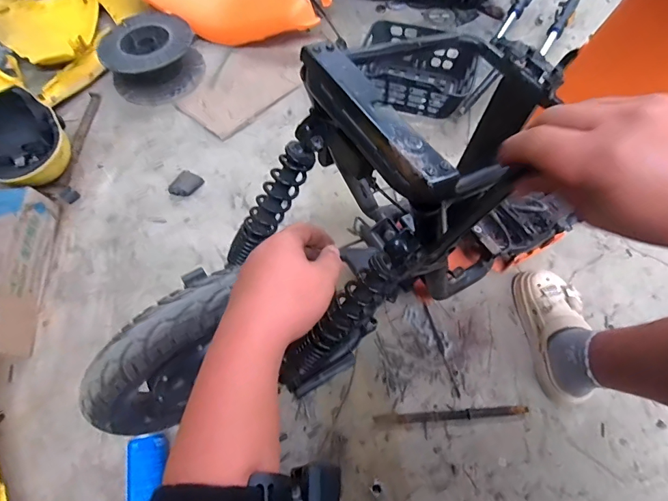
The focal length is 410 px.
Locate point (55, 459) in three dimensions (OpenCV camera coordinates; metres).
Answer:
(-0.500, 0.375, 0.739)

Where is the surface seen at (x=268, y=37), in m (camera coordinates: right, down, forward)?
(-0.196, -0.633, 1.221)

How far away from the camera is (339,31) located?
132.9cm

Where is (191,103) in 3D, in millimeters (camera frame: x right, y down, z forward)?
(-408, -421, 1178)

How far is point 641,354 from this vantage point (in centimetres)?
53.1

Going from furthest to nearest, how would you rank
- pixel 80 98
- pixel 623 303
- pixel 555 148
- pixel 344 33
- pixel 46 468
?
pixel 344 33, pixel 80 98, pixel 623 303, pixel 46 468, pixel 555 148

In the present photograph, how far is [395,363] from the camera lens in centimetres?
81.6

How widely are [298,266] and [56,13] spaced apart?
1563mm

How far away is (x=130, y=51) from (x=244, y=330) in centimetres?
115.5

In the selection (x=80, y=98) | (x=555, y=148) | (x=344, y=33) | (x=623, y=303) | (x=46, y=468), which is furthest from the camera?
(x=344, y=33)

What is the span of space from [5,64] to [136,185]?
2.120 feet

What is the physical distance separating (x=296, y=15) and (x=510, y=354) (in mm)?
1082

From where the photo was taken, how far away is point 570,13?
1.272 metres

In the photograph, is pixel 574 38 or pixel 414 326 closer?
pixel 414 326

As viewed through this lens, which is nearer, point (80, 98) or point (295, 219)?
point (295, 219)

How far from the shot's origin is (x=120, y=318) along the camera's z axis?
33.84 inches

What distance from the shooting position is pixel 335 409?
781mm

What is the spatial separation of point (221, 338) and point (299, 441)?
1.890 feet

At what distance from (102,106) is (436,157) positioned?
1158 millimetres

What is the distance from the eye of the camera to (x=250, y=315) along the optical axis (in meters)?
0.278

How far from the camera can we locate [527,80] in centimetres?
48.9

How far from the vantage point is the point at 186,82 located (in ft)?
3.939

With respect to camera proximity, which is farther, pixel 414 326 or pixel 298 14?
pixel 298 14
